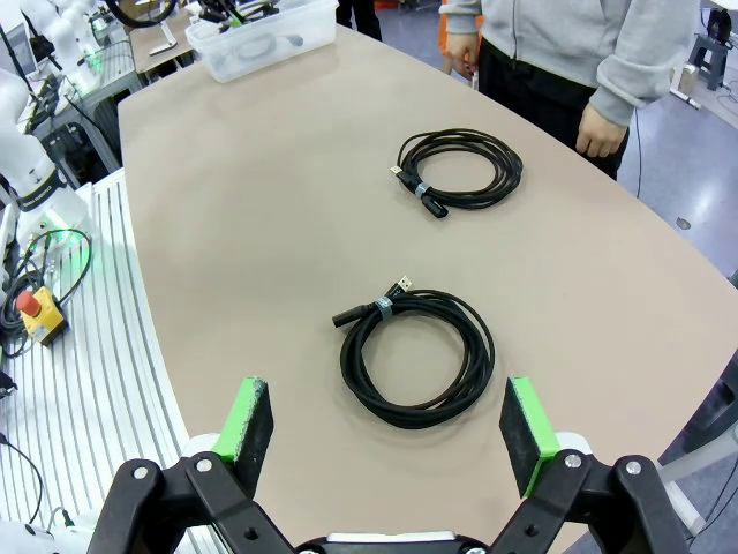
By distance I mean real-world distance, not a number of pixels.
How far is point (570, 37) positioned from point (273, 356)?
0.69 meters

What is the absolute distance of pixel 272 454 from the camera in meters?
0.34

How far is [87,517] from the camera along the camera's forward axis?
0.42 metres

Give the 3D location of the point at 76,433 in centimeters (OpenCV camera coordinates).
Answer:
(-46.9, 22.7, 51.1)

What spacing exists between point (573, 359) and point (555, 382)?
3.2 cm

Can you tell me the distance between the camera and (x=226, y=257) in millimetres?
477

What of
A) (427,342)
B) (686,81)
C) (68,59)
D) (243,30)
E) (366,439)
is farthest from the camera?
(686,81)

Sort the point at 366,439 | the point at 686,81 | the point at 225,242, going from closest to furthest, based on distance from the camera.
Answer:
the point at 366,439
the point at 225,242
the point at 686,81

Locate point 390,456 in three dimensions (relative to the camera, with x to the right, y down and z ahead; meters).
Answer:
(0.015, 0.139, 0.327)

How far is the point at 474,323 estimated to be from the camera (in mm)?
390

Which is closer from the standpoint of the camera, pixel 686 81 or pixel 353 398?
pixel 353 398

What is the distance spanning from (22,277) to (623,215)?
3.704ft

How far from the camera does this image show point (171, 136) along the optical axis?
681 mm

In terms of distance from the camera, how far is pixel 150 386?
55.1 cm

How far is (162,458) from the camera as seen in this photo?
48.4cm

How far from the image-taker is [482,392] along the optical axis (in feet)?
1.15

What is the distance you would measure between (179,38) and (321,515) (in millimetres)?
2102

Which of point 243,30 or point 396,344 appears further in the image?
point 243,30

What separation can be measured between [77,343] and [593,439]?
784 mm

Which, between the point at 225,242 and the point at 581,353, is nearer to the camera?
the point at 581,353

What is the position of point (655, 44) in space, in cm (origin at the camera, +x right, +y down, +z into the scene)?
(43.0, -37.2, 44.1)

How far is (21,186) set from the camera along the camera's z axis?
64.0cm

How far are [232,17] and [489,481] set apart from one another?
958mm
